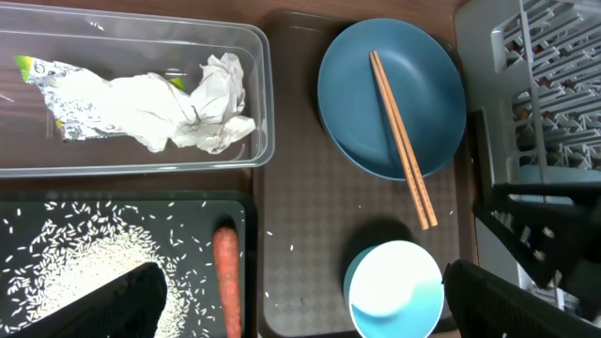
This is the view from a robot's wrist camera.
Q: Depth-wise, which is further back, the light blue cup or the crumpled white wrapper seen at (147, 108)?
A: The light blue cup
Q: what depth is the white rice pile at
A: 31.0 centimetres
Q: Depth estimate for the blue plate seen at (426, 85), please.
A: 42.5 centimetres
